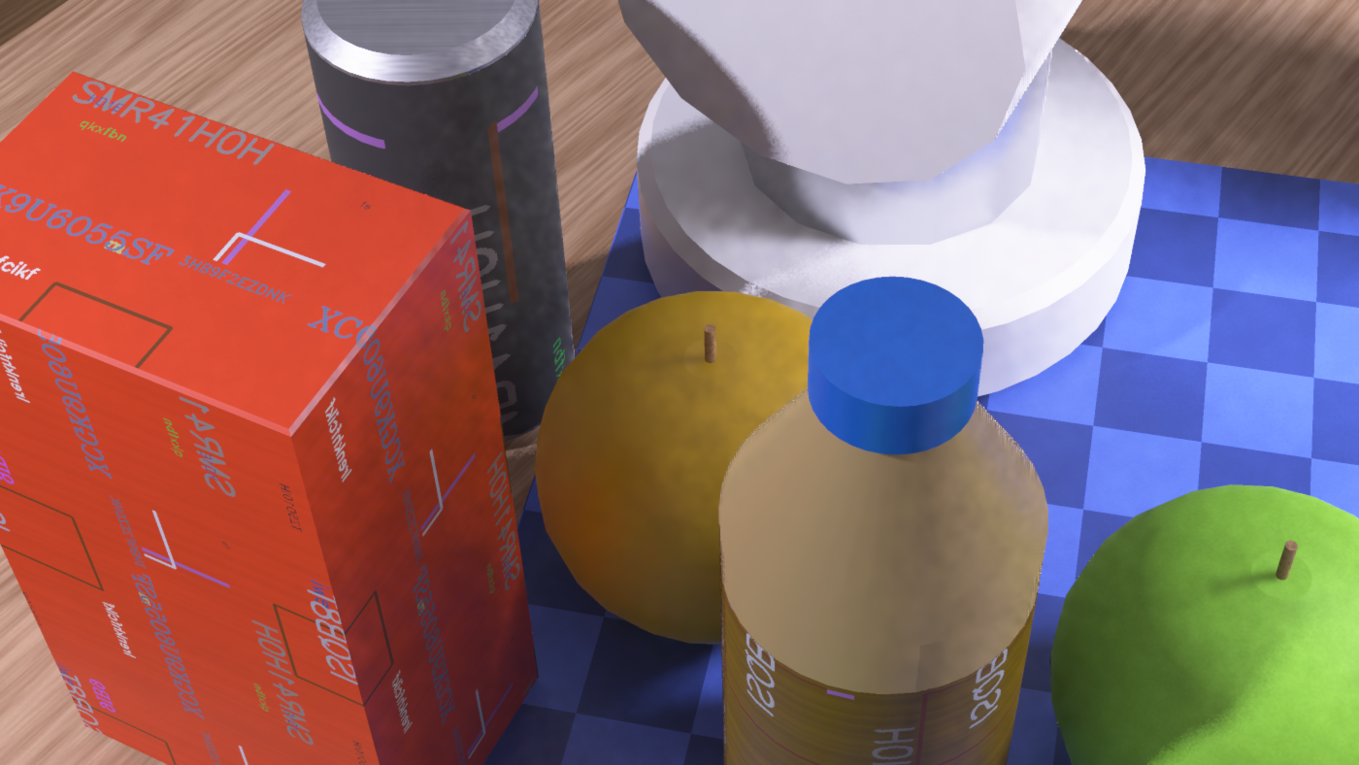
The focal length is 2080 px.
Please tell me whether the can at (463, 146) or the bottle at (879, 548) is farther from the camera. the can
Work out how far the box at (251, 445) is from the camera's viewpoint. approx. 35.6 centimetres
Are the camera and point (1228, 81) separated by more than 34 centimetres? yes
hey which is further back, point (1287, 65) or point (439, 355) point (1287, 65)
